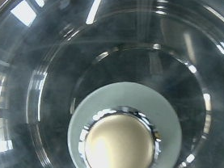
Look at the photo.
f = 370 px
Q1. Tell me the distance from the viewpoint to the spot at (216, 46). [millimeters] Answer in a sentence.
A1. From the lens, the spot at (216, 46) is about 306 millimeters away.

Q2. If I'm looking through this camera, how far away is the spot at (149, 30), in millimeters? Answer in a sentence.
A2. The camera depth at the spot at (149, 30) is 332 millimeters.

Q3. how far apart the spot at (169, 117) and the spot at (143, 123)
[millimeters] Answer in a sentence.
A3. The estimated distance from the spot at (143, 123) to the spot at (169, 117) is 27 millimeters.

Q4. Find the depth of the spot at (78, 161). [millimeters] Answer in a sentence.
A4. The distance from the camera to the spot at (78, 161) is 215 millimeters.

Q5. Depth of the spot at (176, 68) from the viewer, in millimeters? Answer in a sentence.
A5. From where the picture was taken, the spot at (176, 68) is about 344 millimeters away.

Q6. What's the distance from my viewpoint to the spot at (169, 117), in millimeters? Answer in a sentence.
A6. The camera is separated from the spot at (169, 117) by 220 millimeters.

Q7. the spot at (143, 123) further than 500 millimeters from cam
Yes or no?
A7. No

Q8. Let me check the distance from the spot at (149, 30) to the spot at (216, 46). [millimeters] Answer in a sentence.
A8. The estimated distance from the spot at (216, 46) to the spot at (149, 30) is 62 millimeters.

